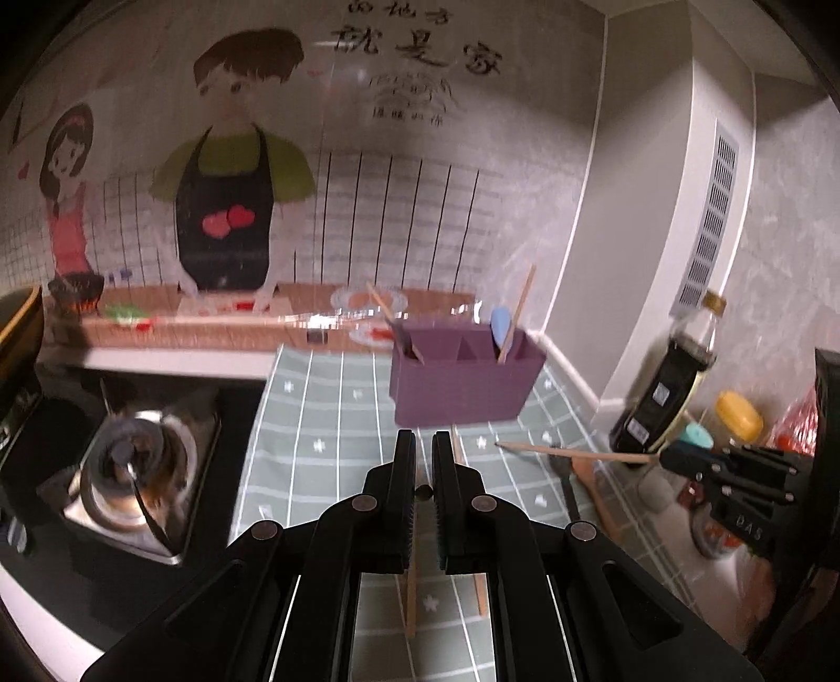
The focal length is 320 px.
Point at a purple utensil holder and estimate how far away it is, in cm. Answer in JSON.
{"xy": [462, 384], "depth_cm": 37.4}
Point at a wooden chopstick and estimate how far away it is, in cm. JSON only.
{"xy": [508, 446], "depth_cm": 39.3}
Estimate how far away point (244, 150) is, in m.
0.322
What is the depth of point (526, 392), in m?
0.412
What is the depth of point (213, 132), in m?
0.293
